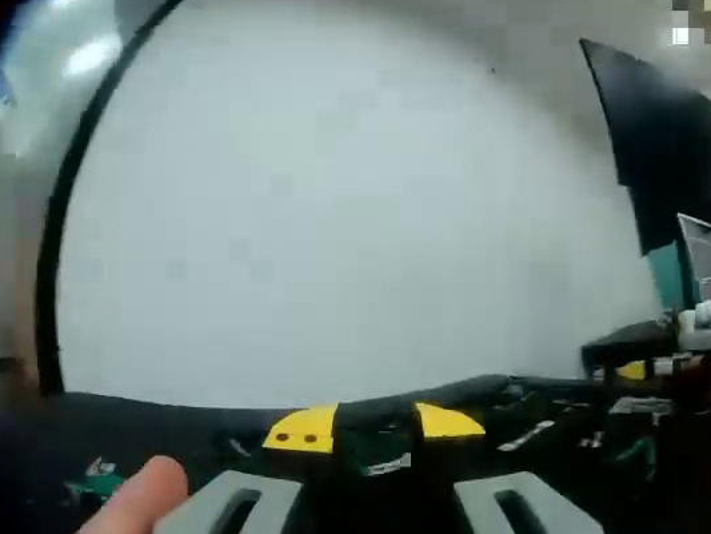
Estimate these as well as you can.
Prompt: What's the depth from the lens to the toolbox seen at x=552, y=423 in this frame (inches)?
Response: 10.0 inches

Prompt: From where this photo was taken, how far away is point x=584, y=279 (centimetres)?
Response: 109.0 centimetres

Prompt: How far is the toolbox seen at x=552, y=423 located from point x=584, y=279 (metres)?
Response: 1.245 metres

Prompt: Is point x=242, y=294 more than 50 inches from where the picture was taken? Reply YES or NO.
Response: NO

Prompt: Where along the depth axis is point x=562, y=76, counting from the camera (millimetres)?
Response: 1280 millimetres

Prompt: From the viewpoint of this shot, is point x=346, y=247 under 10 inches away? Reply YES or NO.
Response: NO

